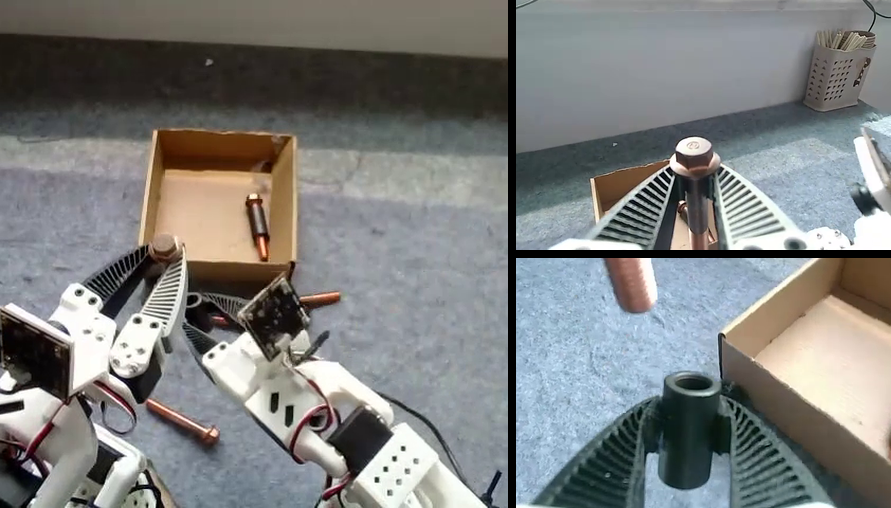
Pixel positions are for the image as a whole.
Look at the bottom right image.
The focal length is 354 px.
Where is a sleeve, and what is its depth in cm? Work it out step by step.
Pixel: (687, 443)
Opposite edges: (685, 489), (692, 372)
Apparent size = sqrt((692 - 685)^2 + (489 - 372)^2) = 117 px
Real size: about 4.0 cm
Depth = focal length * real size / apparent size = 354 * 4.0 / 117 = 12.1 cm
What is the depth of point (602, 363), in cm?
28.3
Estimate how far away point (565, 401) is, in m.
0.261
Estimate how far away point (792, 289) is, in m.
0.265
